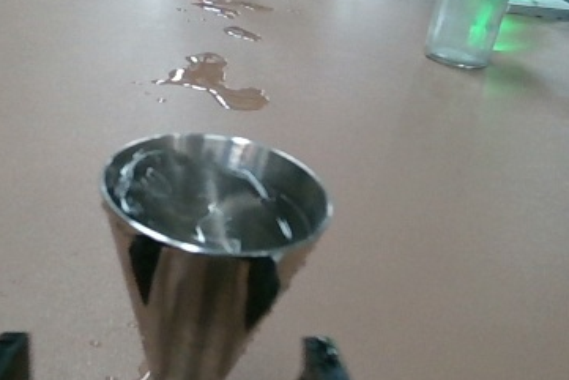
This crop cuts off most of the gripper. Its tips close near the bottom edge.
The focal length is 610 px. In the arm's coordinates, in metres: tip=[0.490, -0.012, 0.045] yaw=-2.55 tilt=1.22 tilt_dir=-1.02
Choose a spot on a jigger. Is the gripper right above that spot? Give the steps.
Jigger: at (218, 218)
Spot straight below the gripper: (165, 378)
Gap right in the picture ~ 0.008 m
Gap up in the picture ~ -0.002 m
Picture right, in the arm's axes = (cos(yaw), sin(yaw)) = (cos(-2.55), sin(-2.55)) = (-0.830, -0.558)
Picture up, in the arm's axes = (-sin(yaw), cos(yaw)) = (0.558, -0.830)
Move = gap right * picture right + gap up * picture up = 0.008 * (-0.830, -0.558) + (-0.002) * (0.558, -0.830) = (-0.008, -0.003) m
Goal = tip + move = (0.490, -0.012) + (-0.008, -0.003) = (0.482, -0.015) m
Distance to move = sqrt((-0.008)**2 + (-0.003)**2) = 0.009 m
Lined up (within 0.02 m)? 0.009 < 0.02, so yes
